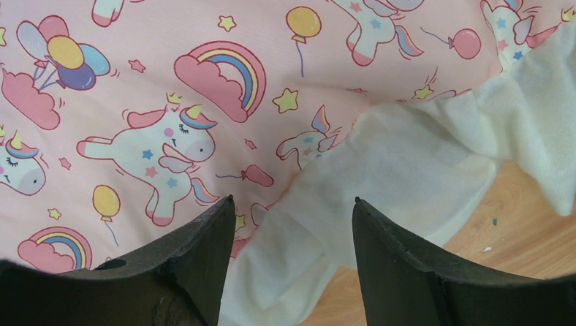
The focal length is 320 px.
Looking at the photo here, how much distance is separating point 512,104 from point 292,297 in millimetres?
155

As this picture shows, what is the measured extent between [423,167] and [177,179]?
0.406ft

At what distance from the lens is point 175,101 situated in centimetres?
14.0

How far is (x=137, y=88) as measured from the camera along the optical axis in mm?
135

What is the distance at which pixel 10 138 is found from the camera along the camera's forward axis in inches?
5.75

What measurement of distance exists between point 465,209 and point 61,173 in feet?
0.67

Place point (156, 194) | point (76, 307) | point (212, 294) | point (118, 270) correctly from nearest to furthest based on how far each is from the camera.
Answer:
point (76, 307)
point (118, 270)
point (212, 294)
point (156, 194)

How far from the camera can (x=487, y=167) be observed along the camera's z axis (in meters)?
0.17

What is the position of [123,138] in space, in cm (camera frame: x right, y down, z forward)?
(-7.4, -1.1, 14.4)

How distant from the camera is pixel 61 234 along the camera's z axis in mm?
154

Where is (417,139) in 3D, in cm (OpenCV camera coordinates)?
(6.7, -1.2, 16.2)

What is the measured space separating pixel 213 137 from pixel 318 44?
0.06 metres

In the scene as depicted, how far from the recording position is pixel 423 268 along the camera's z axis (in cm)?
7.2

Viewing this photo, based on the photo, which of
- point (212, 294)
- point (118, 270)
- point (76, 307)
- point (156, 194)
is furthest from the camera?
point (156, 194)

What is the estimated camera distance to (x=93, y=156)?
0.14 metres

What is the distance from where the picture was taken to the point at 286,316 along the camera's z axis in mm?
185

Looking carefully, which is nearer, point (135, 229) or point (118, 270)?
point (118, 270)

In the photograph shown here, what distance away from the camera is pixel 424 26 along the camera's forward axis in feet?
0.43

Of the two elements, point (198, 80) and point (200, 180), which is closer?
point (198, 80)

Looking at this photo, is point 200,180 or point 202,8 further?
point 200,180

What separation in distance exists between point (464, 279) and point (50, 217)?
175mm

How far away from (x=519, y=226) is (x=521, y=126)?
6.82 inches

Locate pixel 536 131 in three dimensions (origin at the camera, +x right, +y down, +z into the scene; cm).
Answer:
(12.1, -1.5, 14.9)
